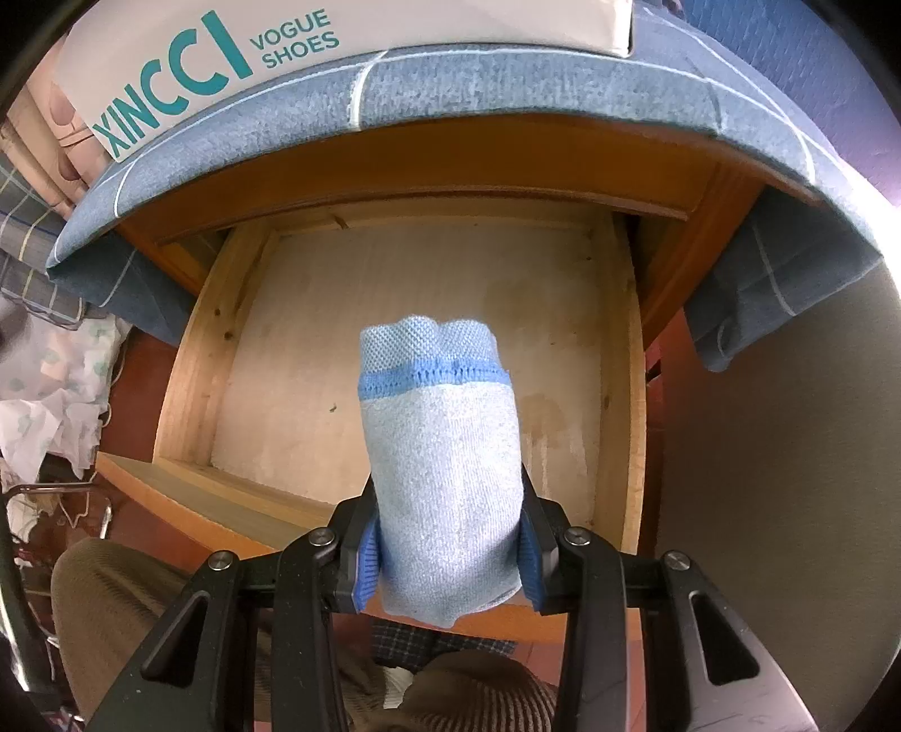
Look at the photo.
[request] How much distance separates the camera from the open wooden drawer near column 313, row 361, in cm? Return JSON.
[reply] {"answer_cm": 30.5}
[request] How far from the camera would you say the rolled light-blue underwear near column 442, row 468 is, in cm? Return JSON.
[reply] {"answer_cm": 8.5}
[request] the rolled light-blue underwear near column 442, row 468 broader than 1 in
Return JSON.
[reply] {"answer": true}
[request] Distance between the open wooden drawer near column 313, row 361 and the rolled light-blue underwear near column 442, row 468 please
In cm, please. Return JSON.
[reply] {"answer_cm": 25.6}
